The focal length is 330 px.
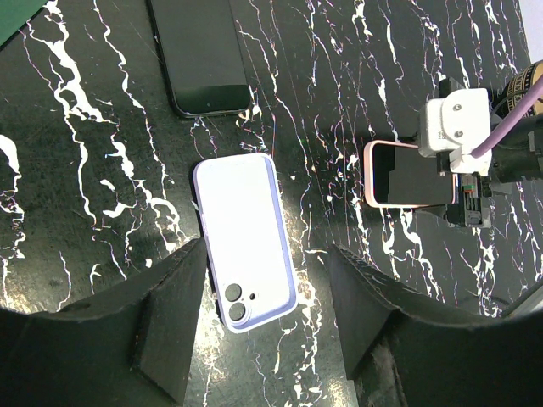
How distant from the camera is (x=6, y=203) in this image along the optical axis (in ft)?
0.720

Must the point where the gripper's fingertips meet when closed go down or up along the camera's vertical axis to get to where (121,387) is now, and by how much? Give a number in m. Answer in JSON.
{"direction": "down", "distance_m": 0.019}

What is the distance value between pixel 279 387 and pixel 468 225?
227mm

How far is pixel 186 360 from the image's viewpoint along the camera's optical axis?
11.3cm

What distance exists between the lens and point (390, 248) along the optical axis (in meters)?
0.390

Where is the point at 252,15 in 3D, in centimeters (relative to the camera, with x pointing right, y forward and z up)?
(-1.9, 31.5, 18.3)

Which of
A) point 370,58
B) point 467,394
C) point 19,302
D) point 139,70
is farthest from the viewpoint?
point 370,58

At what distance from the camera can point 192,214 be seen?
27.9 centimetres

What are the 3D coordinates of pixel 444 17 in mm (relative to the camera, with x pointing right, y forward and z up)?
(241, 460, 266)

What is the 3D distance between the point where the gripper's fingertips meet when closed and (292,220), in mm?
178

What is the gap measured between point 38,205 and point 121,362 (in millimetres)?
214

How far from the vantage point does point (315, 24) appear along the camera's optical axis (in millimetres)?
351

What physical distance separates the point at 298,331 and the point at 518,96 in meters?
0.448

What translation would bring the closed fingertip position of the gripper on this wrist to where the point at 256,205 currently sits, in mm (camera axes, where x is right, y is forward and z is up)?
(-13, 155, 20)

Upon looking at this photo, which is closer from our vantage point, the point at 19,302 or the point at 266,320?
the point at 19,302

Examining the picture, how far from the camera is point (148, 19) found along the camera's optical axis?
26.8 cm

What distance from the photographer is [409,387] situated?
6.8 centimetres

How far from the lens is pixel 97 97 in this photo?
248 millimetres

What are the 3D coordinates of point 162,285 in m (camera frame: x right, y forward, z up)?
(-0.030, 0.089, -0.021)

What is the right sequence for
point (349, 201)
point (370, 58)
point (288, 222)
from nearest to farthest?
point (288, 222)
point (349, 201)
point (370, 58)

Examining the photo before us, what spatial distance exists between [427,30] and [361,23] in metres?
0.122

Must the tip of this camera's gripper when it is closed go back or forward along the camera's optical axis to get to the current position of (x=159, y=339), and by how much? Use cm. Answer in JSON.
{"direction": "back", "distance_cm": 6.5}

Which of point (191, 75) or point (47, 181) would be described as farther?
point (191, 75)

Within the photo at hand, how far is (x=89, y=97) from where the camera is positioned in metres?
0.246

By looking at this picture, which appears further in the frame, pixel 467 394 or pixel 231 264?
pixel 231 264

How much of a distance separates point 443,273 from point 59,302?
42.8 centimetres

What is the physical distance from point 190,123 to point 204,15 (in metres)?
0.096
